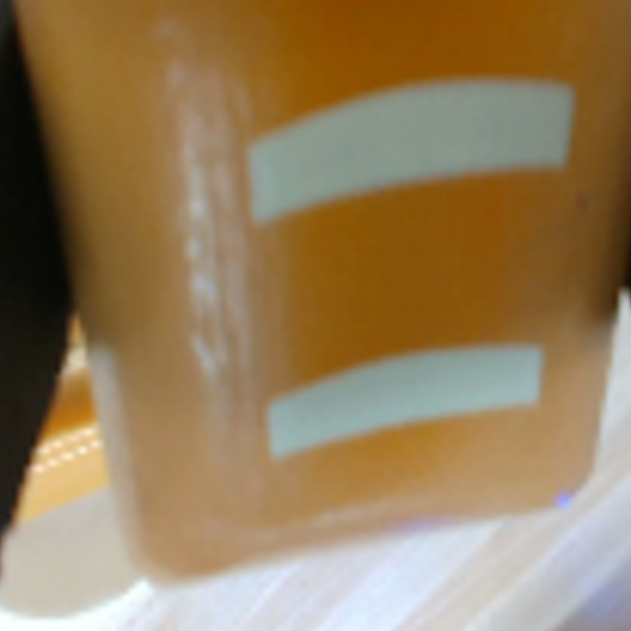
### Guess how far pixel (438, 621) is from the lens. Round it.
Maybe 0.43 m.

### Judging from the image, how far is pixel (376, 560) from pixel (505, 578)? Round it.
Roughly 0.08 m in a straight line.

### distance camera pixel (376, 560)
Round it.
Looks like 0.41 m.

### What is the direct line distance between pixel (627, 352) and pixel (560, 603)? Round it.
It's about 0.13 m.

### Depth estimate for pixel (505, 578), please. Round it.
Looks like 0.44 m.

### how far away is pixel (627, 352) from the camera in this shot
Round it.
The camera is 0.40 m from pixel (627, 352).

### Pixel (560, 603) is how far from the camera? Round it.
That's 0.46 m.

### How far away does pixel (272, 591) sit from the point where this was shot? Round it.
About 0.40 m from the camera.

